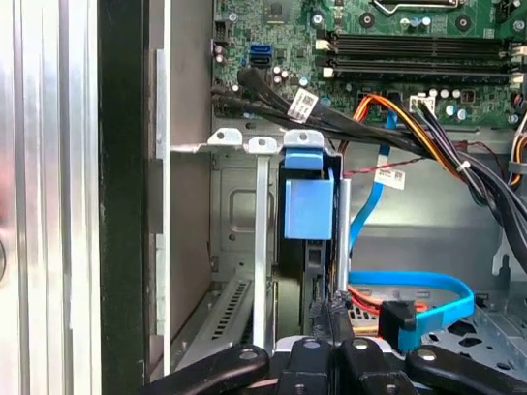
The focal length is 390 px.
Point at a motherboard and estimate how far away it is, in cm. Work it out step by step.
Pixel: (409, 16)
Endpoints: (214, 23), (525, 29)
Span in the image = sqrt((525 - 214)^2 + (29 - 23)^2) = 311 px
Real span: about 24.1 cm
Depth = focal length * real span / span in the image = 390 * 24.1 / 311 = 30.2 cm
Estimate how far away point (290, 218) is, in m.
0.170
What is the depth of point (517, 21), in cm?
29.5
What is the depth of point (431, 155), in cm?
25.5
